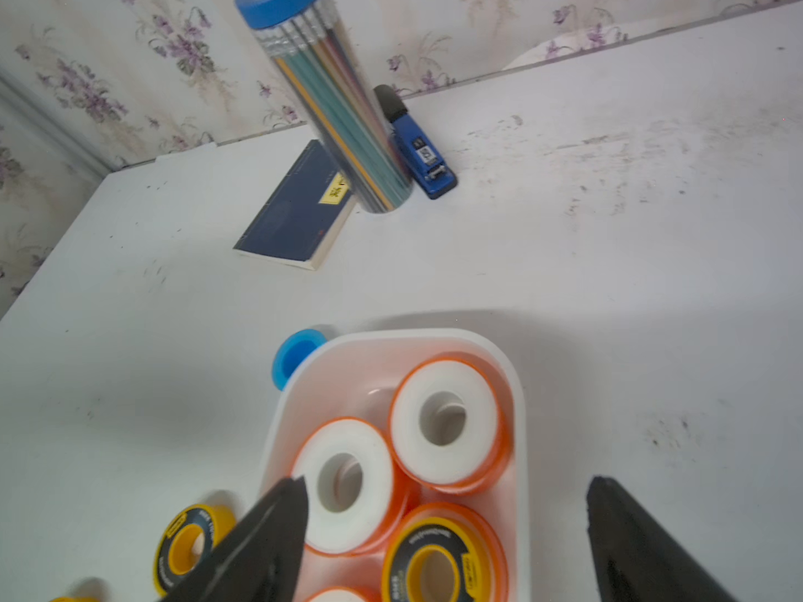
Edge to edge, the orange-rimmed roll at pixel (444,392) spans 7.0 cm.
The distance from the camera to the orange-rimmed roll at pixel (444,392) comes out to 23.5 cm.
The distance between the lens and the dark blue book is 43.5 cm.
